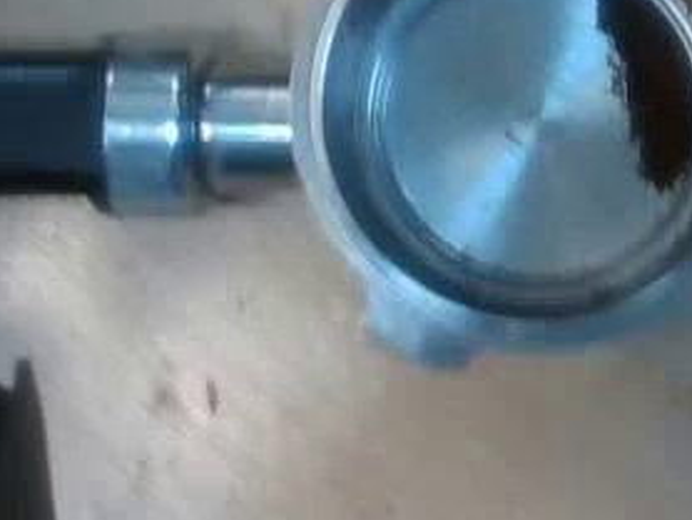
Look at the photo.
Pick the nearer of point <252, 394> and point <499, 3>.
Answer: Point <499, 3>
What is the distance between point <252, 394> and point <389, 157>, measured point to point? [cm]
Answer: 4.8 cm
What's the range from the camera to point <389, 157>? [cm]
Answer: 20.4 cm
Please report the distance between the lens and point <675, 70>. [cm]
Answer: 19.4 cm
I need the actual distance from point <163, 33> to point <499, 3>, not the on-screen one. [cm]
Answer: 5.7 cm
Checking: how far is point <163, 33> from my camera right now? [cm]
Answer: 23.3 cm
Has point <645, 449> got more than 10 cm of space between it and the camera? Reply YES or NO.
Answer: YES
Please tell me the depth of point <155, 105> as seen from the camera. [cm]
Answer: 20.9 cm
